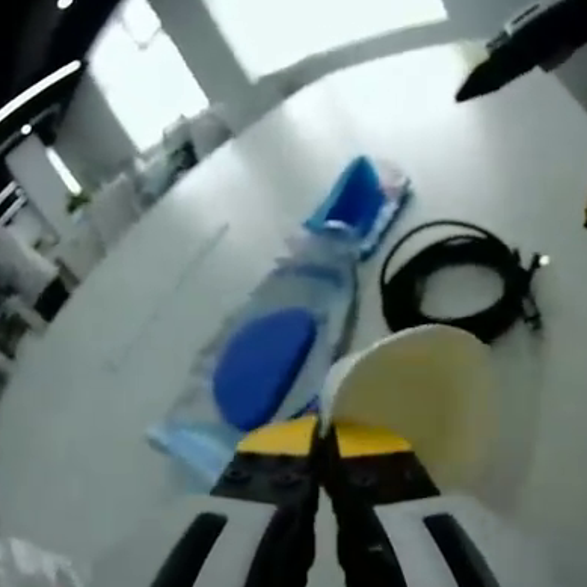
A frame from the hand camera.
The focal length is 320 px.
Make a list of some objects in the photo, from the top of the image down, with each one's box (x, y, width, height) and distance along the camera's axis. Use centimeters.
- blue plastic packet: [303, 155, 109, 105], 33.8 cm
- black coiled cable: [379, 220, 163, 123], 23.3 cm
- clear plastic bag: [146, 223, 215, 267], 27.9 cm
- blue oval object: [213, 308, 105, 124], 23.0 cm

